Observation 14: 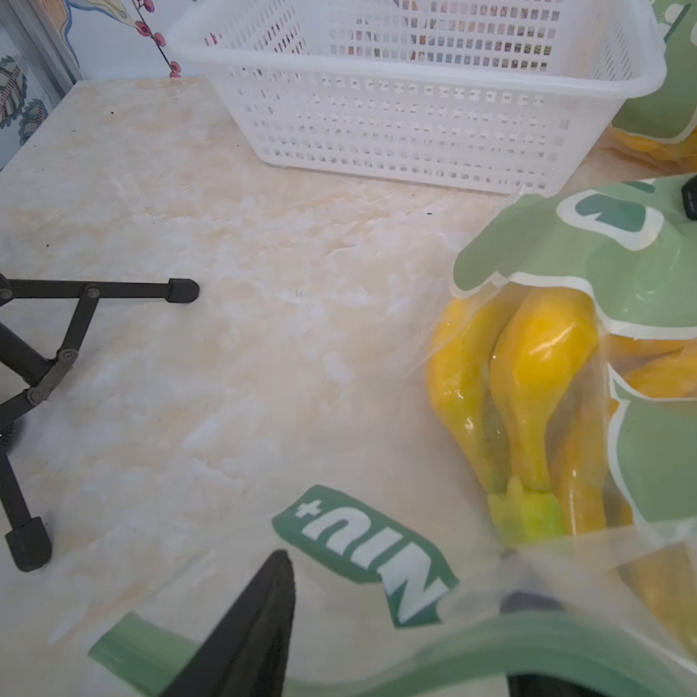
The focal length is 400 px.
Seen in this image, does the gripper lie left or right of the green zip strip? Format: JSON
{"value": "left"}
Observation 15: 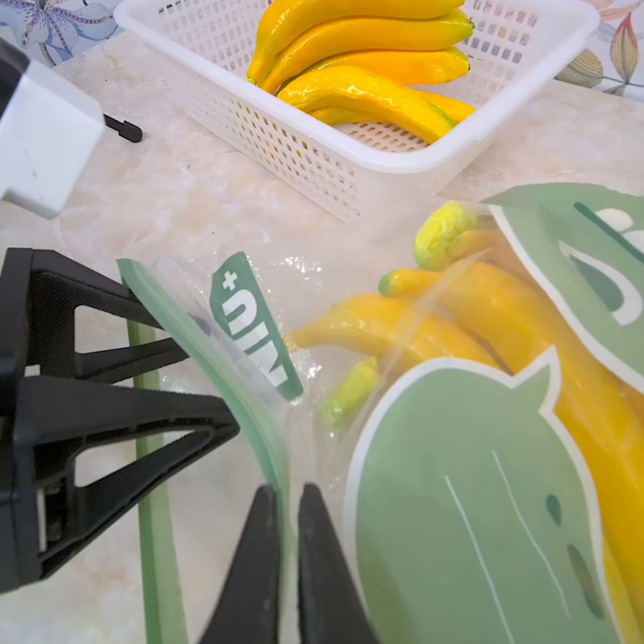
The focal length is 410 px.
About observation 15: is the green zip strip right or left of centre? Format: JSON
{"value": "left"}
